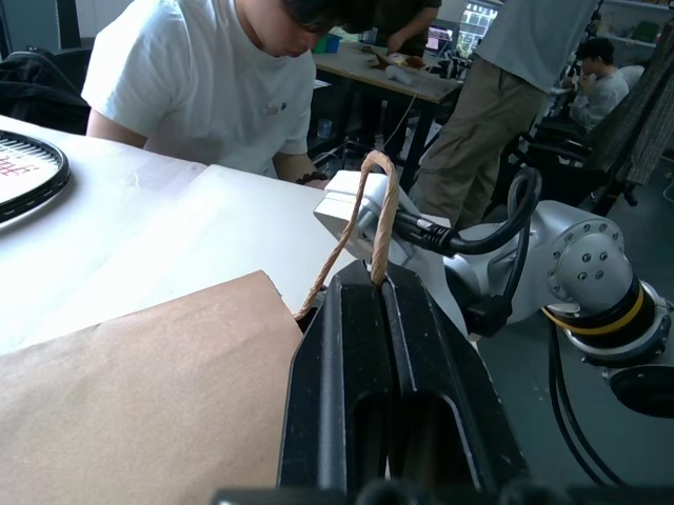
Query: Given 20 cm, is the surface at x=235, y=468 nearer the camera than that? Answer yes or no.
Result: yes
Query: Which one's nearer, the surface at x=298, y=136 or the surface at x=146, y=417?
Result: the surface at x=146, y=417
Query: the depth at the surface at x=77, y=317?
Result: approximately 31.1 cm
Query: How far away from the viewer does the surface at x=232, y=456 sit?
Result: approximately 9.4 cm
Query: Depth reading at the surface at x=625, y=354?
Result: approximately 28.1 cm
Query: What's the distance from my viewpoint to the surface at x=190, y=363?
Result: approximately 11.0 cm
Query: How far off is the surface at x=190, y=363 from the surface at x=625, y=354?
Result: approximately 29.8 cm
